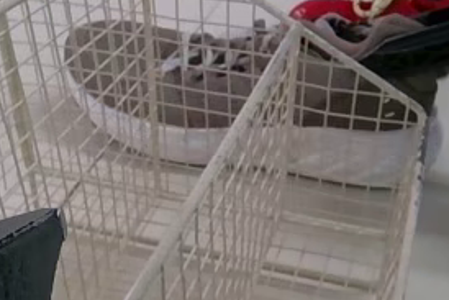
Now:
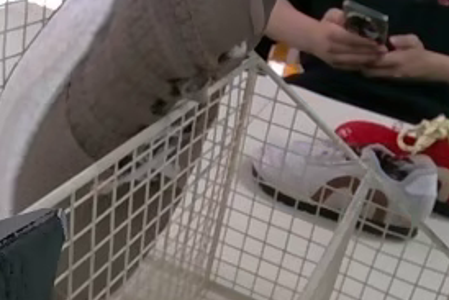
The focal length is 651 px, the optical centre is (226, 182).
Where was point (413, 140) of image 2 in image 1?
[370, 4]
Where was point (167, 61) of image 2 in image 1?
moved
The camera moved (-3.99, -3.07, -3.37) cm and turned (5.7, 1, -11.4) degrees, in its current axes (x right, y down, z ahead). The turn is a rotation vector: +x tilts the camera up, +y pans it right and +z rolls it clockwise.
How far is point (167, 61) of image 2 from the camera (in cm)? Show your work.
Match in image 1: it moved, so can't triangulate
Estimated depth: about 23.7 cm
